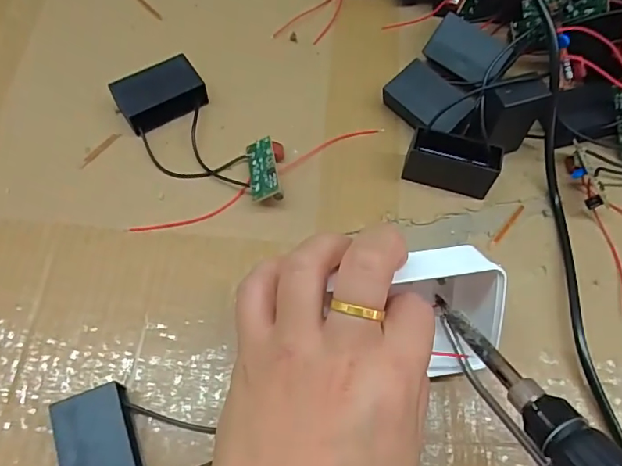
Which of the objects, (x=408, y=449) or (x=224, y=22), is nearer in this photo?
(x=408, y=449)

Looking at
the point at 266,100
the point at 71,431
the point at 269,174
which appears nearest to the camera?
the point at 71,431

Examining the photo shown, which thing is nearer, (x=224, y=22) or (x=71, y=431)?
(x=71, y=431)

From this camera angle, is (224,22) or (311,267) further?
(224,22)

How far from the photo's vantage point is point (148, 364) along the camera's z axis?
0.237m

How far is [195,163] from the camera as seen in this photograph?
287 millimetres

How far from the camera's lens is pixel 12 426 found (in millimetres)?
223

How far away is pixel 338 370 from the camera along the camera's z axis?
0.555 ft

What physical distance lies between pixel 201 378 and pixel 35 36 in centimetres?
25.1

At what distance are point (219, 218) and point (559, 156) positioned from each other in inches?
7.91

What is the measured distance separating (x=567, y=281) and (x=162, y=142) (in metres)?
0.234

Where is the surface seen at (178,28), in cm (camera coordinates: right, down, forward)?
(-8.8, -13.5, 33.5)

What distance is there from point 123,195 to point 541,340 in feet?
0.764

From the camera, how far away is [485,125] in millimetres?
262

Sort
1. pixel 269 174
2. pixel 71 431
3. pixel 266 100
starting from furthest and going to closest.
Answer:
pixel 266 100 → pixel 269 174 → pixel 71 431

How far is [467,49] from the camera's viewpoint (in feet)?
0.984

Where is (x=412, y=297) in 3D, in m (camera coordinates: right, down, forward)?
(0.040, 0.025, 0.198)

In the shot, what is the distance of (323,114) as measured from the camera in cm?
30.7

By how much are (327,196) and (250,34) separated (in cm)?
13.1

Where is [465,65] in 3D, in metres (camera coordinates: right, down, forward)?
(0.093, -0.101, 0.302)

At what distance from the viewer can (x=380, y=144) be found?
298 millimetres

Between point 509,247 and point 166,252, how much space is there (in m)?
0.183

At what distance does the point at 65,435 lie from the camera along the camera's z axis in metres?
0.207
